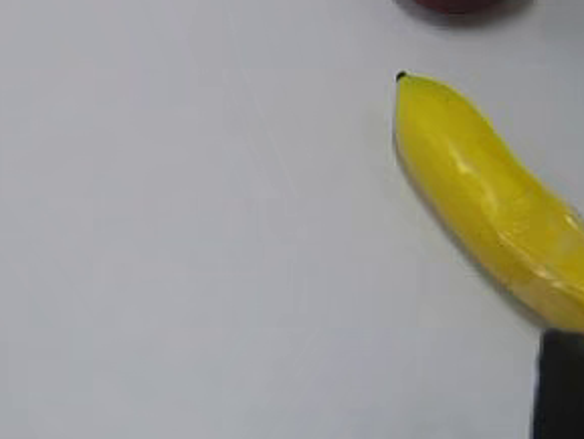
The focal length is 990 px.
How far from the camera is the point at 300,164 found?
41.5 centimetres

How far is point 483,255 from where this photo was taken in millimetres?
374

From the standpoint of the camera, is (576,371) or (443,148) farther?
(443,148)

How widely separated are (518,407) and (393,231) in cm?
8.1

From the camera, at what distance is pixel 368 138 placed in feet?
1.40

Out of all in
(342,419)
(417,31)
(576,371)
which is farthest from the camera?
(417,31)

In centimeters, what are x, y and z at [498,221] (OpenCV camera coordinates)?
(7.4, 0.0, 36.8)

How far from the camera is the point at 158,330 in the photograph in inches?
14.49

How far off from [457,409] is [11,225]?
0.18 metres

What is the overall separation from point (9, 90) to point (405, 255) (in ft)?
0.61

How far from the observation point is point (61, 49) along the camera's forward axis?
1.451 ft

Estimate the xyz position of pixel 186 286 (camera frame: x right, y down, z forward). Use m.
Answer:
(-0.040, 0.025, 0.379)

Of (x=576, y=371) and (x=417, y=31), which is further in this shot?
(x=417, y=31)

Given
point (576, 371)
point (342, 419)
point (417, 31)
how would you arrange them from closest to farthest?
point (576, 371) → point (342, 419) → point (417, 31)

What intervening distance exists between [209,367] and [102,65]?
15.4cm

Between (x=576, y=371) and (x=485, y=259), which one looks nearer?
(x=576, y=371)

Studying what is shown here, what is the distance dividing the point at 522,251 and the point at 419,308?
0.146ft

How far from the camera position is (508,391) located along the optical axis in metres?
0.36

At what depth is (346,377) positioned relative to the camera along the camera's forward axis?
363 millimetres

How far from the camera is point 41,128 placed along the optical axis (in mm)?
416

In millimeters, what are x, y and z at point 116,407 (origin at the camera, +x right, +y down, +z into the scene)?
(-62, 65, 351)

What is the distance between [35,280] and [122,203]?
0.155 feet

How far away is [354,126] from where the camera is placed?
16.86 inches
